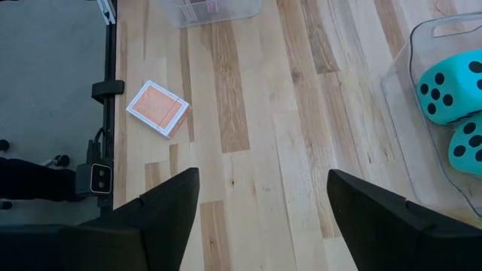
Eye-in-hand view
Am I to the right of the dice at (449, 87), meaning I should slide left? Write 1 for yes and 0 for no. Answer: 0
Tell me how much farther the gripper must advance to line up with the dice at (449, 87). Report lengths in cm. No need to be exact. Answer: 23
